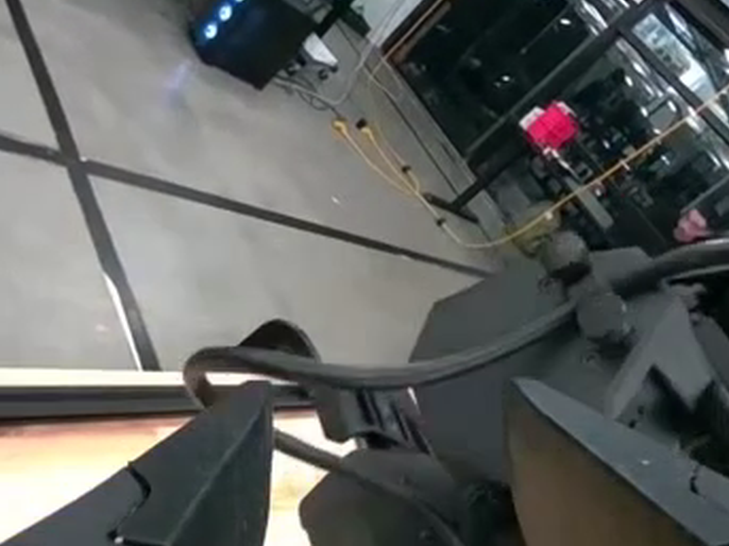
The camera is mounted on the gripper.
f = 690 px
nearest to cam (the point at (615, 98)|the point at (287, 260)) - The point at (287, 260).
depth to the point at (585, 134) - 4.82m.
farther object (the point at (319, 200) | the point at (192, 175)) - The point at (319, 200).
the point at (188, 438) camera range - 0.08m.
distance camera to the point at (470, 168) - 5.42m.
